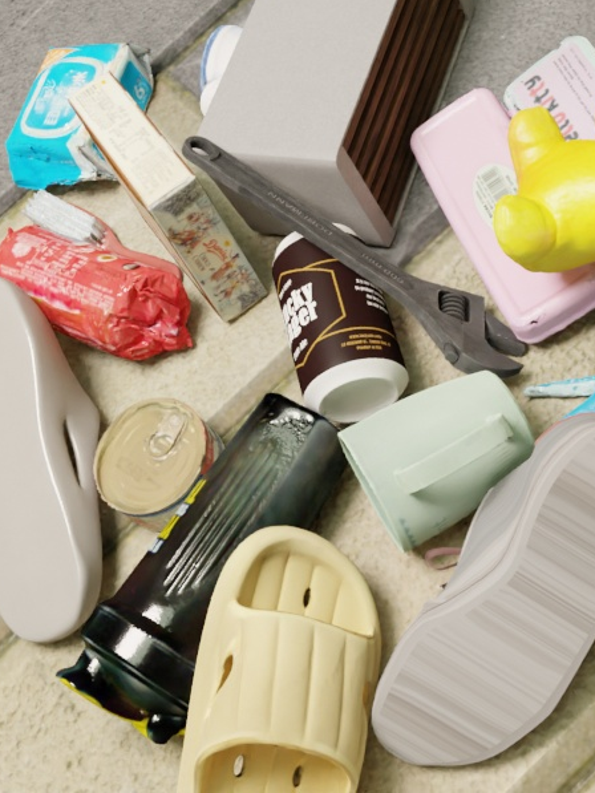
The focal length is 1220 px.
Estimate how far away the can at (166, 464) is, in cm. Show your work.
Edges: (189, 406), (112, 509)
True size parallel to the image plane ≈ 9.0 cm
Size in pixels = sqrt((189 - 112)^2 + (509 - 406)^2) = 129 px
Depth = focal length * true size / size in pixels = 1220 * 9.0 / 129 = 85.1 cm
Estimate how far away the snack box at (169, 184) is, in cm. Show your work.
Edges: (88, 83), (248, 308)
True size parallel to the image plane ≈ 20.3 cm
Size in pixels = sqrt((248 - 88)^2 + (308 - 83)^2) = 276 px
Depth = focal length * true size / size in pixels = 1220 * 20.3 / 276 = 89.7 cm
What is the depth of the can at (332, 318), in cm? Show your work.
Edges: (293, 231), (351, 423)
True size parallel to the image plane ≈ 13.7 cm
Size in pixels = sqrt((351 - 293)^2 + (423 - 231)^2) = 201 px
Depth = focal length * true size / size in pixels = 1220 * 13.7 / 201 = 83.2 cm
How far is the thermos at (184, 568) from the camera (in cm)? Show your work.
Edges: (306, 406), (109, 712)
True size parallel to the image plane ≈ 23.0 cm
Size in pixels = sqrt((306 - 109)^2 + (712 - 406)^2) = 364 px
Depth = focal length * true size / size in pixels = 1220 * 23.0 / 364 = 77.1 cm
